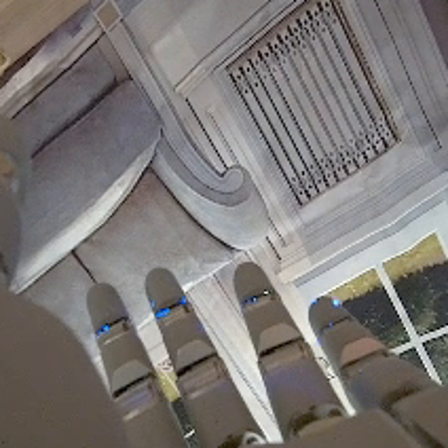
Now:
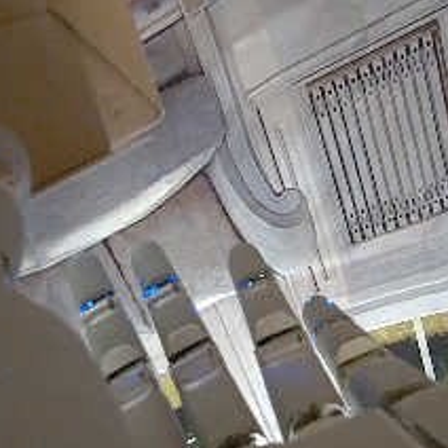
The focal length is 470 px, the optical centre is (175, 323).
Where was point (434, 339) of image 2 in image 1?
[399, 282]
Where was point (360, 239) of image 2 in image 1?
[306, 200]
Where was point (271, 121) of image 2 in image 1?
[201, 108]
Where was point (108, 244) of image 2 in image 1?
[77, 254]
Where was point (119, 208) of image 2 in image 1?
[80, 217]
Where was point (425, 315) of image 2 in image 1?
[386, 261]
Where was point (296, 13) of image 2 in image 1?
[203, 6]
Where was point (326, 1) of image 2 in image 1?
out of view
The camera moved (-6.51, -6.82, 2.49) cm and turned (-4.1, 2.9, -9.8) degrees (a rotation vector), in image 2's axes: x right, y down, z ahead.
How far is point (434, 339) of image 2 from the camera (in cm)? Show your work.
Match in image 1: (399, 282)
Lens distortion: small
Corrected for the turn = (399, 282) rotated by (4.1, -2.9, 9.8) degrees = (378, 286)
Disparity in x = 378 - 434 = -56 px
Pixels from centre = 378 - 175 = 203 px
Depth = (focal length × move right - pixels from centre × move ahead) / disparity = (470 × (-6.51) - 203 × 2.49) / (-56) = (-3059.7 - 505.47) / (-56) = -3565.17 / (-56) = 63.7 cm
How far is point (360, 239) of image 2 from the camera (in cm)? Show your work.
Match in image 1: (306, 200)
Lens distortion: small, but non-square pixels can throw off triangulation
Estimated depth ≈ 60.0 cm
